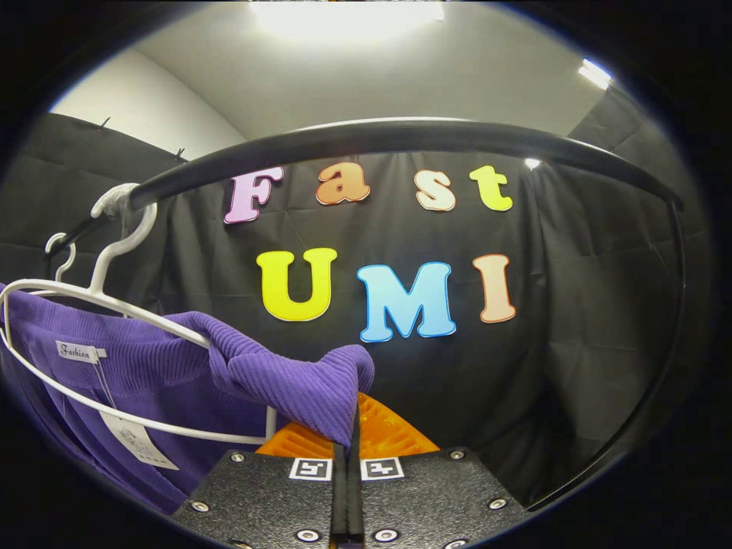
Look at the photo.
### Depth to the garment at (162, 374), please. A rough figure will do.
12 centimetres

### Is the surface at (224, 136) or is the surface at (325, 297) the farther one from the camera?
The surface at (224, 136)

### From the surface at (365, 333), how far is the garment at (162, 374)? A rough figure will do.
77 centimetres

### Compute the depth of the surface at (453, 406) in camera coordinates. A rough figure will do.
82 centimetres

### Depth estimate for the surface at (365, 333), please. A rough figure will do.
86 centimetres

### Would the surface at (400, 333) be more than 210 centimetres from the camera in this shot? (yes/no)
No

